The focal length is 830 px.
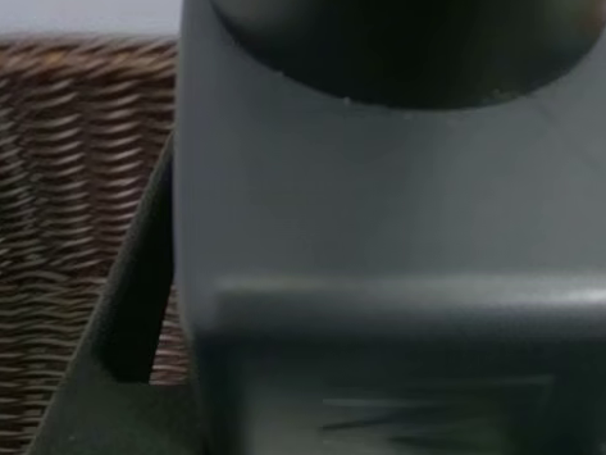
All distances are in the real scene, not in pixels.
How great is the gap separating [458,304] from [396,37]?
0.02 meters

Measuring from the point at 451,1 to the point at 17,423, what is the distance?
28.3 centimetres

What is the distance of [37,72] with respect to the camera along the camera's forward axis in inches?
10.07

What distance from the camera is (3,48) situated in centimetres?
25.7

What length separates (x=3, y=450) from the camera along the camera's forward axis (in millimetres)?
292

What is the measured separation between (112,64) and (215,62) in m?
0.21

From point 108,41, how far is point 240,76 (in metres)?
0.22

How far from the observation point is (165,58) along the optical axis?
26.3 centimetres

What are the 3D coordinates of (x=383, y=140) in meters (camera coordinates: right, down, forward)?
(0.006, -0.006, 0.057)

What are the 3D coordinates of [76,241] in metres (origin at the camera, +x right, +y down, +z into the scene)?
(-0.089, 0.005, 0.321)

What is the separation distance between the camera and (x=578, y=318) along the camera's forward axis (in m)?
0.05

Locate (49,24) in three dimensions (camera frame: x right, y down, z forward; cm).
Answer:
(-8.5, -6.8, 26.9)

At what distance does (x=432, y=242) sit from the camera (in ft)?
0.17

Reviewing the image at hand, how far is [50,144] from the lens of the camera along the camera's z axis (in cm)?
28.0

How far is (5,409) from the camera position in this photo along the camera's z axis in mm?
299

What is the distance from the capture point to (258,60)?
0.06 m
